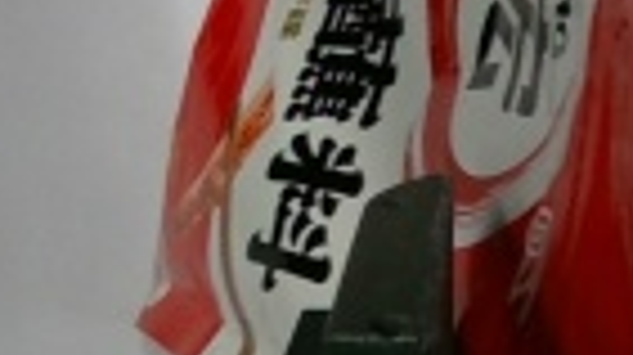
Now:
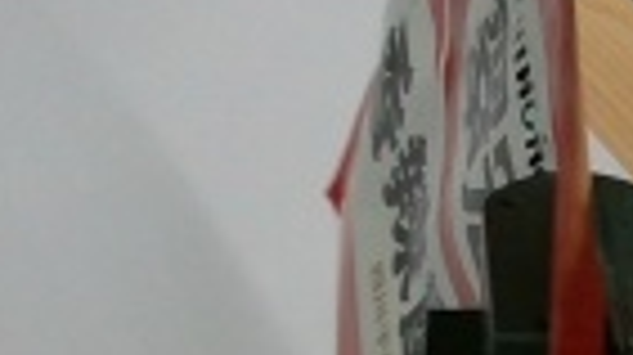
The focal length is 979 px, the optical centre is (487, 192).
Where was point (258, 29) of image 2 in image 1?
out of view
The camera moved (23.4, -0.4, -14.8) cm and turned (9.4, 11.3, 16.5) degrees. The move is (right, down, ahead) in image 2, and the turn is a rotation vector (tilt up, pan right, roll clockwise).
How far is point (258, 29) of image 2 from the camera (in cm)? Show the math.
Match in image 1: out of view, so can't triangulate
Estimated depth: about 49.1 cm
